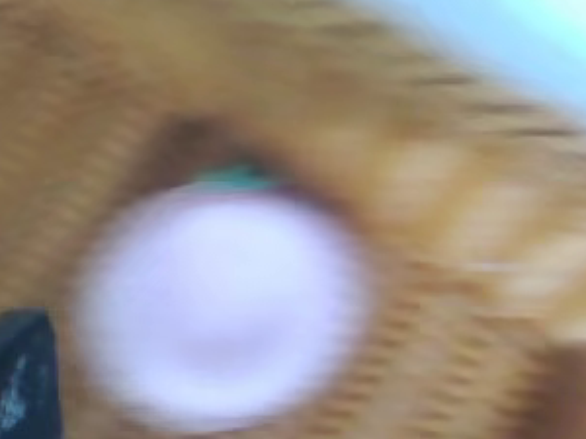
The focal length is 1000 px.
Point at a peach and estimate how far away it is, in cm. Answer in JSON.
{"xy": [223, 303], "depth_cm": 26.0}
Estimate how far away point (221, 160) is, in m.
0.269
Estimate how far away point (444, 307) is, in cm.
26.3
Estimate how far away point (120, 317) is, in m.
0.261
